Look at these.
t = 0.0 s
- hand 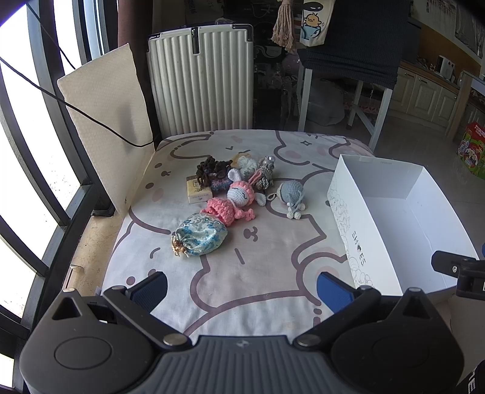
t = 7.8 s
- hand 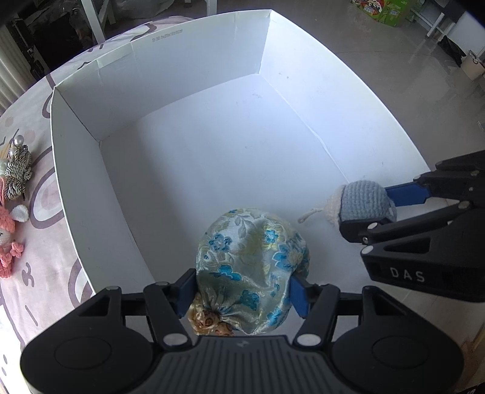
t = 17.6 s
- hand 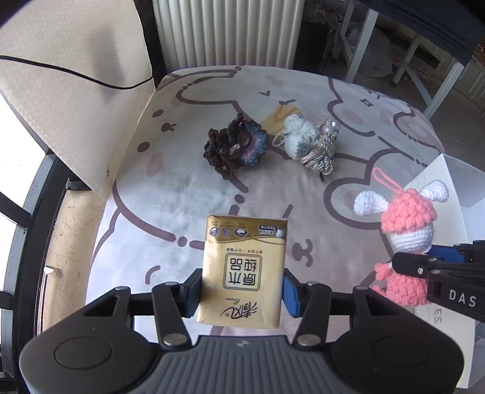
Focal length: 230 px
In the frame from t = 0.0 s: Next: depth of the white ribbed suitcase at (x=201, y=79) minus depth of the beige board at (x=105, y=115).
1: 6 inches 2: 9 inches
2
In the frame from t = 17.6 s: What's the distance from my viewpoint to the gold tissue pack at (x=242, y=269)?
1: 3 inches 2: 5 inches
2
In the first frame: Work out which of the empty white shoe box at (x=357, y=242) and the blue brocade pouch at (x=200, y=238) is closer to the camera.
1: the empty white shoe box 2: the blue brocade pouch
1
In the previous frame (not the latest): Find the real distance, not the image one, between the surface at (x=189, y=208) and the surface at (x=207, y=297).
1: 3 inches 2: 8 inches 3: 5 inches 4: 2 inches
3
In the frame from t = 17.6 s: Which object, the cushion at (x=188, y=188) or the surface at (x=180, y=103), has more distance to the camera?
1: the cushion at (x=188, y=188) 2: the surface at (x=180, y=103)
2
